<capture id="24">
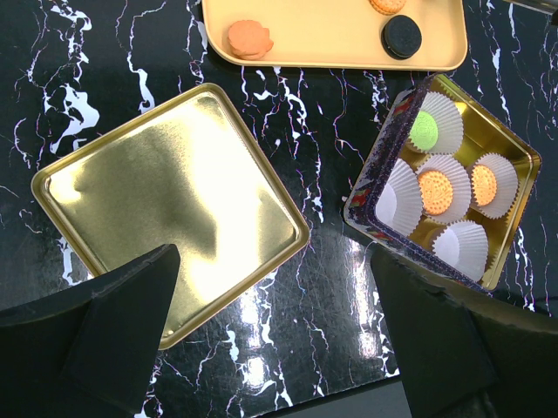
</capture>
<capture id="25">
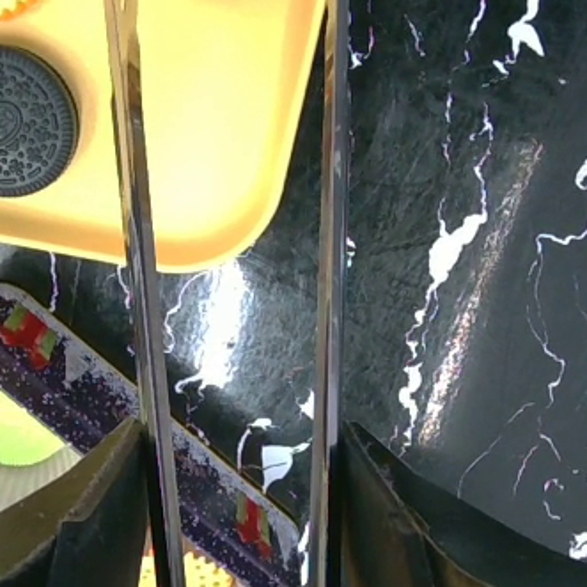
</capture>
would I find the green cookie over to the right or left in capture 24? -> Right
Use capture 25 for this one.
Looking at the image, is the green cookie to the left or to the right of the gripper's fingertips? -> Left
